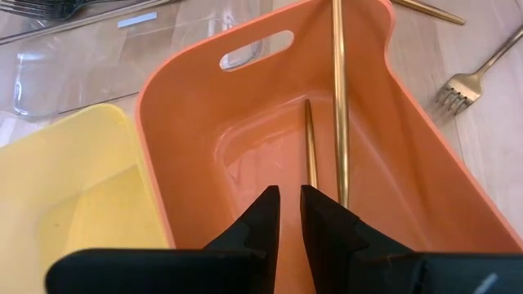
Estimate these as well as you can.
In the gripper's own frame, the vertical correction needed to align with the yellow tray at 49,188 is 0.030 metres down.
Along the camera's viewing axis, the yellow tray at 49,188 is 0.178 metres out.
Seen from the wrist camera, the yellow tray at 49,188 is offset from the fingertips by 0.156 metres to the left.
